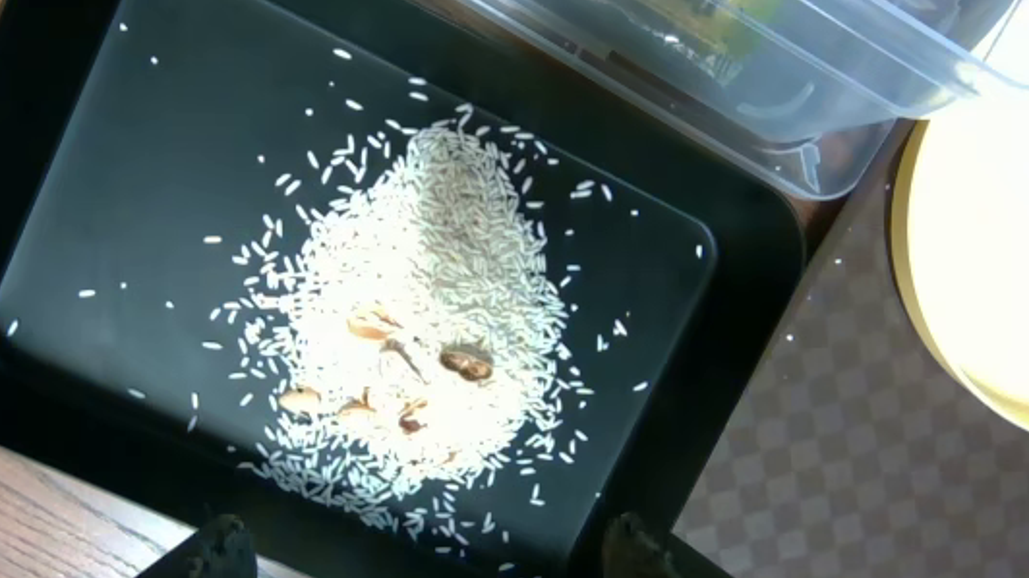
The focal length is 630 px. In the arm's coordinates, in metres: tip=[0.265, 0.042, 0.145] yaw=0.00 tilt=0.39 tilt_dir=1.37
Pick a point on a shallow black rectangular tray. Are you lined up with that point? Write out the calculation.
Shallow black rectangular tray: pixel (8, 399)
Where the gripper would land: (390, 383)
Gap right in the image ≈ -0.140 m
Gap up in the image ≈ -0.004 m
Image right, in the arm's axes = (cos(yaw), sin(yaw)) = (cos(0.00), sin(0.00)) = (1.000, 0.000)
Image up, in the arm's axes = (-sin(yaw), cos(yaw)) = (0.000, 1.000)
Move = gap right * image right + gap up * image up = -0.140 * (1.000, 0.000) + (-0.004) * (0.000, 1.000) = (-0.140, -0.004) m
New position = tip + move = (0.265, 0.042) + (-0.140, -0.004) = (0.125, 0.038) m
Distance to move = sqrt((-0.140)^2 + (-0.004)^2) = 0.140 m
Lined up (within 0.02 m)? 0.140 >= 0.02, so no
